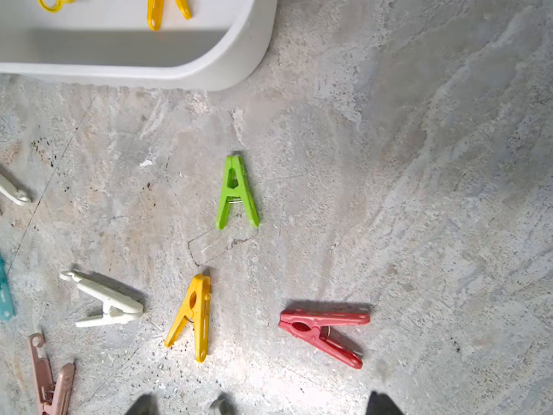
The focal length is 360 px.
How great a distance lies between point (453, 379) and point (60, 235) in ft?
0.999

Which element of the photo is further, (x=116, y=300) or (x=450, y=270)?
(x=116, y=300)

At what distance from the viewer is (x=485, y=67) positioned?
0.720 feet

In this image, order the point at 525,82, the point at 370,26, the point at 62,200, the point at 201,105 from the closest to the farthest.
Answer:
the point at 525,82 → the point at 370,26 → the point at 201,105 → the point at 62,200

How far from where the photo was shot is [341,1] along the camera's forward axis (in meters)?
0.240

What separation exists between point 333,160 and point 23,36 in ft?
0.914

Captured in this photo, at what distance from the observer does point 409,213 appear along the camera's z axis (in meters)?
0.229

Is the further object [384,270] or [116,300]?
[116,300]

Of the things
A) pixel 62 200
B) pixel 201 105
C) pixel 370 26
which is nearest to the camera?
pixel 370 26

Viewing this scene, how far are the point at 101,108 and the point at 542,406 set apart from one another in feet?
1.142

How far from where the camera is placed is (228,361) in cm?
25.7

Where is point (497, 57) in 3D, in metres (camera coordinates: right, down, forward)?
(0.126, -0.081, 0.218)

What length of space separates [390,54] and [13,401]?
399mm

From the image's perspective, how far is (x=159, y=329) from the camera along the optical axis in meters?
0.271

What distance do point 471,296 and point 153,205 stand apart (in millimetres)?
220

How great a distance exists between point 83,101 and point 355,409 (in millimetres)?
296

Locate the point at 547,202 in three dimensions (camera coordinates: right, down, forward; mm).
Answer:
(150, -2, 212)

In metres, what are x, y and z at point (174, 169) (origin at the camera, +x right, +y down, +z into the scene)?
(-0.077, -0.027, 0.270)

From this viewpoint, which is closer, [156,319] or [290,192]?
[290,192]

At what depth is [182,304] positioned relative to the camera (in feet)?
0.830

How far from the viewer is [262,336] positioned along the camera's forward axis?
0.824 ft

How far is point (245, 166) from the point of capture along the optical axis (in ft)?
0.838

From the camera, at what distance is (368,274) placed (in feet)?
0.770
